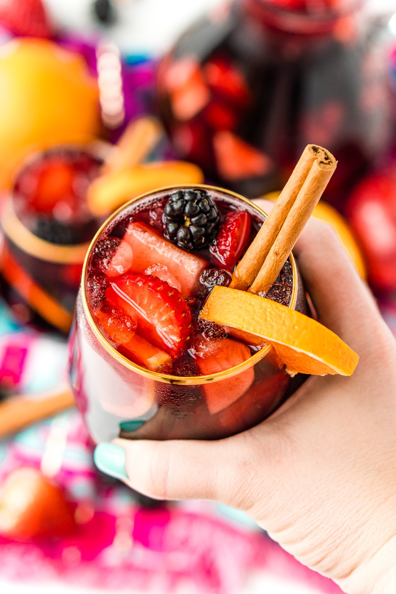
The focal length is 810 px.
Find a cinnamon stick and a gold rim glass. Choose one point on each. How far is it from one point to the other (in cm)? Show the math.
Cinnamon stick: pixel (276, 219), depth ≈ 25.6 cm
Gold rim glass: pixel (164, 376), depth ≈ 25.1 cm
Difference across the image ≈ 6.0 cm
Depth difference = 25.6 − 25.1 = 0.5 cm
Total distance = √(difference across the image² + depth difference²) = √(6.0² + 0.5²) = 6.0 cm
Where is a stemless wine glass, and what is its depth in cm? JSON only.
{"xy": [164, 393], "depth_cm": 26.0}
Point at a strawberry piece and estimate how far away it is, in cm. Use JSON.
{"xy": [153, 310], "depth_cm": 25.9}
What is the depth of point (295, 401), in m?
0.297
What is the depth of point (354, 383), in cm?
29.2
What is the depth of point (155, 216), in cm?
29.0
